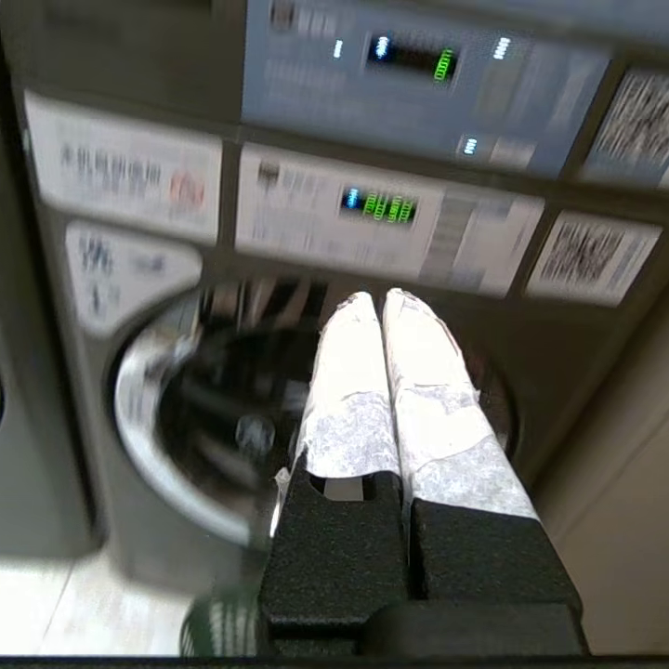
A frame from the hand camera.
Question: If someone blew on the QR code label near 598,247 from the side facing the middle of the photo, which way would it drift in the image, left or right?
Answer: right

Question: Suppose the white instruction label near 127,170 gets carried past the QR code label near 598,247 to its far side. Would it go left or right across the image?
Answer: right

